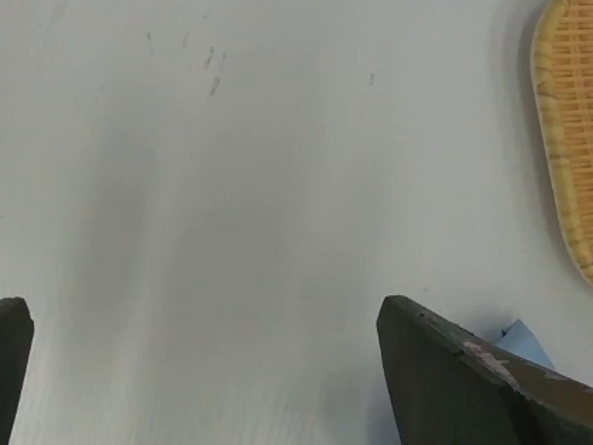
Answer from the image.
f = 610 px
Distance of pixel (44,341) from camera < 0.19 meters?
No.

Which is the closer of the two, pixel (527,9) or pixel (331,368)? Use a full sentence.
Between pixel (527,9) and pixel (331,368), the one more in the foreground is pixel (331,368).

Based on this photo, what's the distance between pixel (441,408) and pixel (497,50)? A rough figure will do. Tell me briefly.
Straight-line distance, pixel (441,408) to pixel (497,50): 0.31 meters.

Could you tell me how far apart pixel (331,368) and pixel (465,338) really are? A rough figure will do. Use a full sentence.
The actual distance between pixel (331,368) and pixel (465,338) is close to 0.21 meters.

